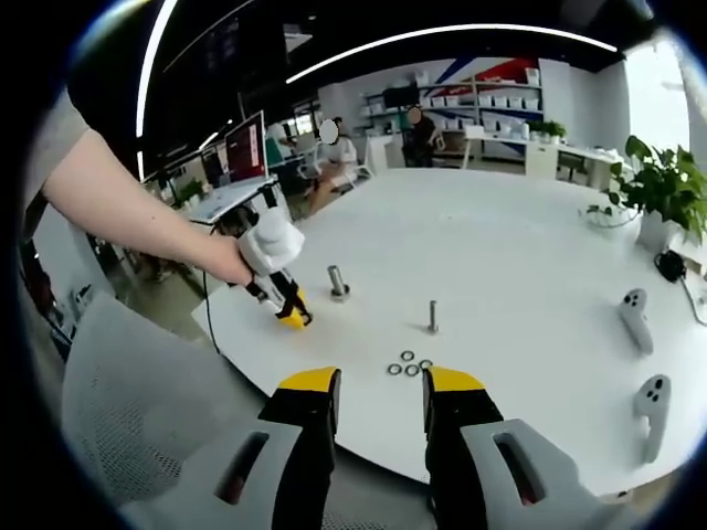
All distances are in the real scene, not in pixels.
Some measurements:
> What's the straight distance from the spot at pixel (386, 349) over to the spot at pixel (451, 87)?
5.732 metres
> What's the straight distance from the spot at pixel (440, 95) over to the spot at pixel (420, 171)?
4.729 metres
> What's the straight distance from the spot at pixel (249, 95) over to the spot at pixel (383, 414)?
5.688 metres
> Give me the range from the camera to the spot at pixel (420, 171).
1.124 metres
> In this picture, how far from the camera is the spot at pixel (415, 233)?
0.581 metres
> Can you tell how far the spot at pixel (249, 95) is from the camera?
3.483 metres
> I'd like the distance from the camera to the spot at pixel (383, 414).
0.239 metres
> Hey, which is nearer the camera, the spot at pixel (386, 349) or the spot at pixel (440, 95)?
the spot at pixel (386, 349)
